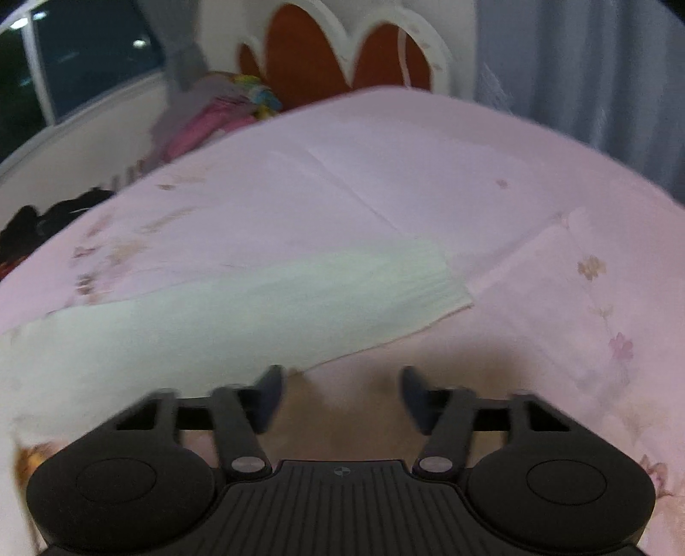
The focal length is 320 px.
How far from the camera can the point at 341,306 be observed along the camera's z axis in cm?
20.1

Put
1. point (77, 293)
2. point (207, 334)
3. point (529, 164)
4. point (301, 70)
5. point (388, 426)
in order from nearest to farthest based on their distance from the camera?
point (388, 426)
point (207, 334)
point (77, 293)
point (529, 164)
point (301, 70)

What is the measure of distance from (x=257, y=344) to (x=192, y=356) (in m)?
0.046

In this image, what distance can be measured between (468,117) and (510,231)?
28.3 cm

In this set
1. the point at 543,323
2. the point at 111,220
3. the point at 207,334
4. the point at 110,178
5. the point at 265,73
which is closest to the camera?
the point at 543,323

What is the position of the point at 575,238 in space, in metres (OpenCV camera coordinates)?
(0.198, -0.048, 0.215)

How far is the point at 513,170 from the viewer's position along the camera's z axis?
0.292 meters

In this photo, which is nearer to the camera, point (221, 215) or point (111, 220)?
point (221, 215)

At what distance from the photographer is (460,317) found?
184mm

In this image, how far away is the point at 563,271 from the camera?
0.195m

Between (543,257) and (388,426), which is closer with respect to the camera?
(388,426)

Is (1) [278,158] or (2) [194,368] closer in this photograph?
(2) [194,368]

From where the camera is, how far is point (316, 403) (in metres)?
0.161

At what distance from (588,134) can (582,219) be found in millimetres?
370

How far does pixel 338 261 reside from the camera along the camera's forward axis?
0.228m

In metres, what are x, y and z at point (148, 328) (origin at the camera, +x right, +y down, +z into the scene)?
(-0.147, 0.025, 0.209)

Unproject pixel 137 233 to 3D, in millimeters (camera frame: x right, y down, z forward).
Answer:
(-233, -71, 304)

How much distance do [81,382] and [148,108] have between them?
180.4 centimetres

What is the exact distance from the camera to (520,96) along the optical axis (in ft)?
1.502

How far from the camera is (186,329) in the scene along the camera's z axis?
204 millimetres

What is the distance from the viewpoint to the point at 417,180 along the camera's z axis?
0.961 ft

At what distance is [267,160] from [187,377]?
11.53 inches

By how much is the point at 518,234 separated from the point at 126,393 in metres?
0.316
